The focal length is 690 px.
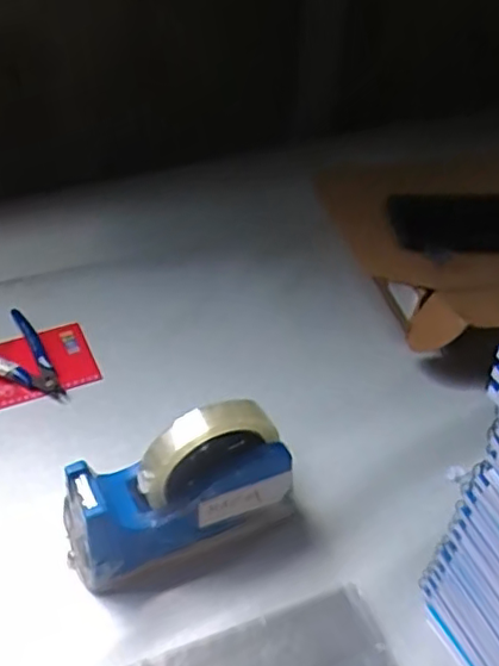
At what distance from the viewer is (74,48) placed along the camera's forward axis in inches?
34.03

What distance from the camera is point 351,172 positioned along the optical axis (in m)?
0.794

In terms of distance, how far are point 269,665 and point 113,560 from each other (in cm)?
12.3

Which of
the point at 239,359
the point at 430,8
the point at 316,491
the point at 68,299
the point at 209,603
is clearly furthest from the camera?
the point at 430,8

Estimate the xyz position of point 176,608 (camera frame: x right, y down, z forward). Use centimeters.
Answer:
(-5.0, 19.1, 47.1)

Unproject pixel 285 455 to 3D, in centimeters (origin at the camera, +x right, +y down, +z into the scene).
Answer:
(2.5, 8.7, 48.6)

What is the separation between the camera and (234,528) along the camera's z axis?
0.511 meters

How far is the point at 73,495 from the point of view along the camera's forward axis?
1.491ft

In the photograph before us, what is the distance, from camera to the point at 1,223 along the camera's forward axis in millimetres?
721

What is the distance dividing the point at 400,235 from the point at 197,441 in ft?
1.168

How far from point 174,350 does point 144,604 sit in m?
0.233

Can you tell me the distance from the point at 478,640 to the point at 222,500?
0.613 ft

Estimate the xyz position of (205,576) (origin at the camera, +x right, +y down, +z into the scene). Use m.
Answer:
(-0.032, 0.175, 0.490)

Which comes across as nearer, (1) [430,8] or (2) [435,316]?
(2) [435,316]

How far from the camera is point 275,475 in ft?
1.603

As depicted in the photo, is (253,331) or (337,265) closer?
(253,331)

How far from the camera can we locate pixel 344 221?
0.746m

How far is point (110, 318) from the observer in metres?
0.670

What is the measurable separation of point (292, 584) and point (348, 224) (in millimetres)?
397

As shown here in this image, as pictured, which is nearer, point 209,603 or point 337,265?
point 209,603

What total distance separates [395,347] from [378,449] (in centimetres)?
12.8

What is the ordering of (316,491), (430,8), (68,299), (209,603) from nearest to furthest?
(209,603) → (316,491) → (68,299) → (430,8)

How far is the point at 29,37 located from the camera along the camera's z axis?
821mm
